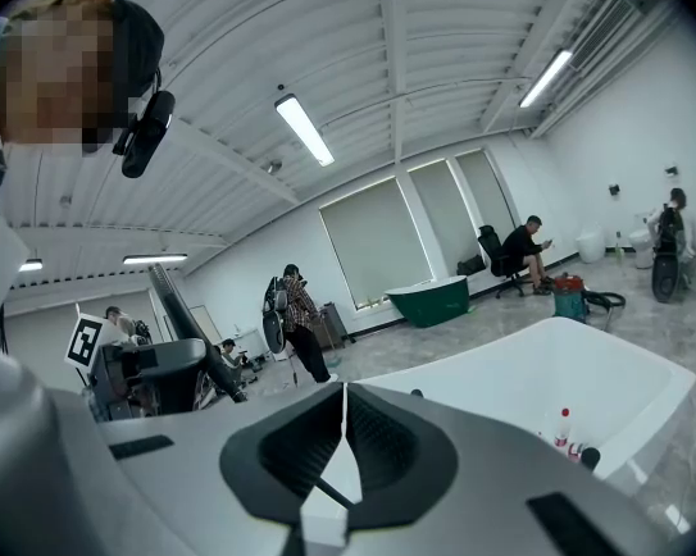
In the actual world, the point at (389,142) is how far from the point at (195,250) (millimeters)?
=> 4492 millimeters
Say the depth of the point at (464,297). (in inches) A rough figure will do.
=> 103 inches
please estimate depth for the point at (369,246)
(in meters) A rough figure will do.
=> 3.54 meters
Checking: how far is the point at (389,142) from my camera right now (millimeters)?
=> 2820 millimeters
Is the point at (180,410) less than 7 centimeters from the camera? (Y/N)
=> N
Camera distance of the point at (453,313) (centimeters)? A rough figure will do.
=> 262 centimeters
